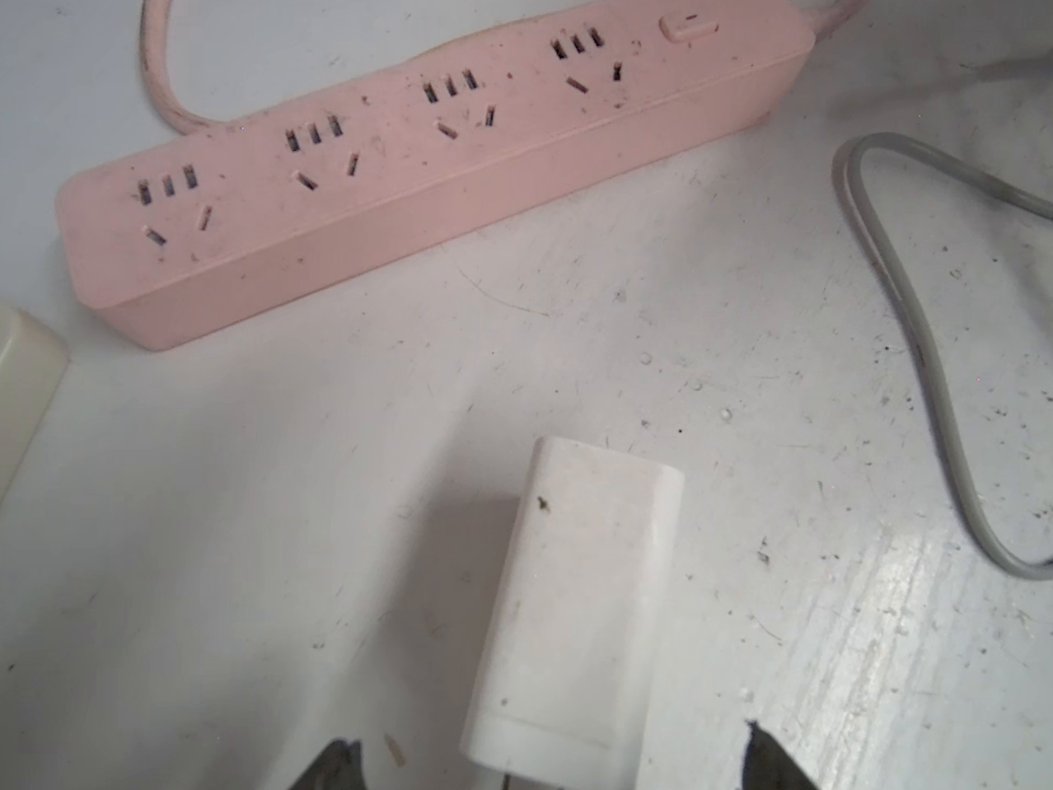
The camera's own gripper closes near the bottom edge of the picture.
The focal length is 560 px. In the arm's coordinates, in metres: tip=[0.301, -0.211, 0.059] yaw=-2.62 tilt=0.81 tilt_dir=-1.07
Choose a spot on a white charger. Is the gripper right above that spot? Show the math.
White charger: pixel (569, 622)
Spot straight below the gripper: (542, 760)
Gap right in the picture ~ 0.005 m
Gap up in the picture ~ 0.020 m
Picture right, in the arm's axes = (cos(yaw), sin(yaw)) = (cos(-2.62), sin(-2.62)) = (-0.867, -0.498)
Picture up, in the arm's axes = (-sin(yaw), cos(yaw)) = (0.498, -0.867)
Move = gap right * picture right + gap up * picture up = 0.005 * (-0.867, -0.498) + 0.020 * (0.498, -0.867) = (0.006, -0.020) m
Target = tip + move = (0.301, -0.211) + (0.006, -0.020) = (0.307, -0.231) m
Distance to move = sqrt(0.006**2 + (-0.020)**2) = 0.021 m
Lined up (within 0.02 m)? 0.021 >= 0.02, so no
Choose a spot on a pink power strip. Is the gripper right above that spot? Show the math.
Pink power strip: pixel (439, 159)
Spot straight below the gripper: (542, 760)
Gap right in the picture ~ -0.028 m
Gap up in the picture ~ 0.142 m
Picture right, in the arm's axes = (cos(yaw), sin(yaw)) = (cos(-2.62), sin(-2.62)) = (-0.867, -0.498)
Picture up, in the arm's axes = (-sin(yaw), cos(yaw)) = (0.498, -0.867)
Move = gap right * picture right + gap up * picture up = -0.028 * (-0.867, -0.498) + 0.142 * (0.498, -0.867) = (0.095, -0.109) m
Target = tip + move = (0.301, -0.211) + (0.095, -0.109) = (0.396, -0.320) m
Distance to move = sqrt(0.095**2 + (-0.109)**2) = 0.145 m
Lined up (within 0.02 m)? 0.145 >= 0.02, so no
